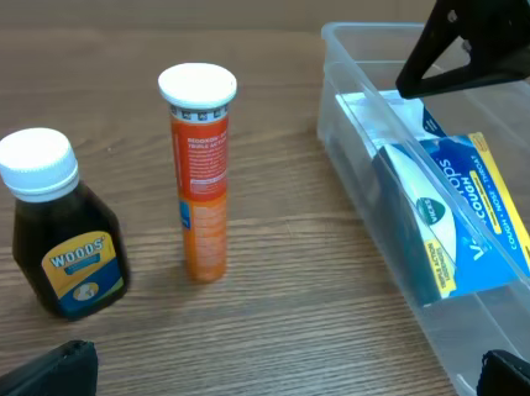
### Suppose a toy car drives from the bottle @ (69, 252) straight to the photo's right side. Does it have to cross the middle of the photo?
yes

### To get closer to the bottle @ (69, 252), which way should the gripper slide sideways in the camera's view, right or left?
left

